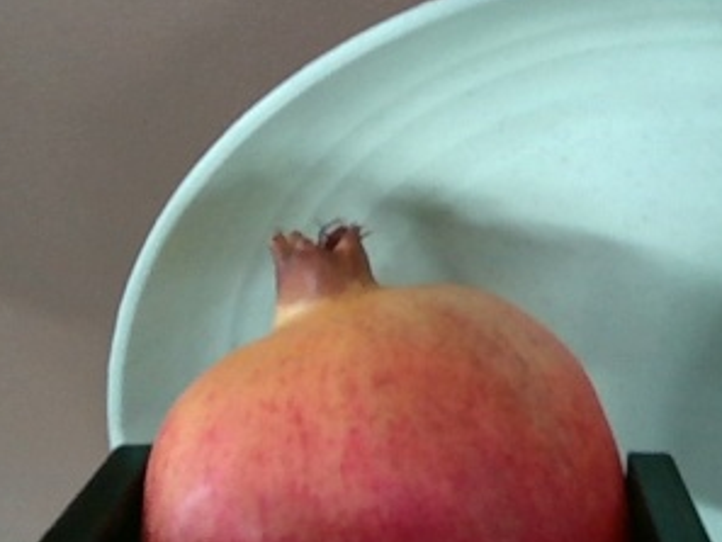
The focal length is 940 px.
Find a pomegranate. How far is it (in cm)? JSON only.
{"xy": [385, 492], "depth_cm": 11.7}
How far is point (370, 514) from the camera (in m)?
0.12
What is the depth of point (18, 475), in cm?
23.2
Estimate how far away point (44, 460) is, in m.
0.23
